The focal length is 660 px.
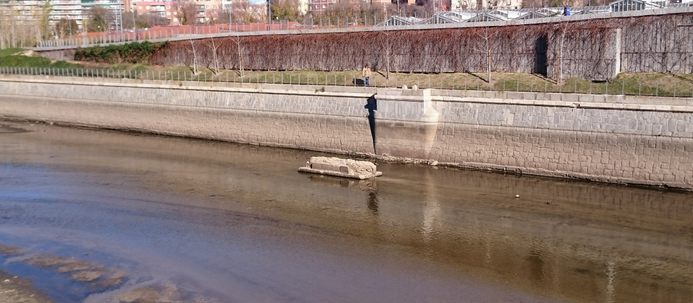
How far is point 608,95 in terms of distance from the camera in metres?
33.8

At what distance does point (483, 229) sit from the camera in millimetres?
26844

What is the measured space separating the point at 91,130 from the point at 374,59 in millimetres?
24759

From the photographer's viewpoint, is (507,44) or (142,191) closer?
(142,191)

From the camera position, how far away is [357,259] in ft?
78.4

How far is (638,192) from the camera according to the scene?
31.2 m

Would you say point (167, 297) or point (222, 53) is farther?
point (222, 53)

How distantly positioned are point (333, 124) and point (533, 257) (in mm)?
21745

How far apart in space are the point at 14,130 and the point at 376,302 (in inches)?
1802

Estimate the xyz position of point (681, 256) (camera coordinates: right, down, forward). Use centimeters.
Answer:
(1200, 376, 2367)

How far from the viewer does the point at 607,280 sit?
21688 mm

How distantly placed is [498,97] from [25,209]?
25015mm

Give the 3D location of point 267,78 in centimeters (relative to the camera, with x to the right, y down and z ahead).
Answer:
(-668, -617, 5569)

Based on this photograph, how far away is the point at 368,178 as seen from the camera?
35594 millimetres

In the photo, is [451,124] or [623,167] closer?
[623,167]

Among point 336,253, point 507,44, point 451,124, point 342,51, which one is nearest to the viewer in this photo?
point 336,253

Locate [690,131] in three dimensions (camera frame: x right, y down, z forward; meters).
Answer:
(16.12, -0.92, 30.95)

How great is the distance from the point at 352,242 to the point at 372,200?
605cm

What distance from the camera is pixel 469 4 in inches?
3024

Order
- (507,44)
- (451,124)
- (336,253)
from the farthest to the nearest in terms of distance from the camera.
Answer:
(507,44)
(451,124)
(336,253)

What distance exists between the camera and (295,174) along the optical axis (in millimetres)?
37438

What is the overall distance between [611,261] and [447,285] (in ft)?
21.0

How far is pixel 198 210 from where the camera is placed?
99.9 feet
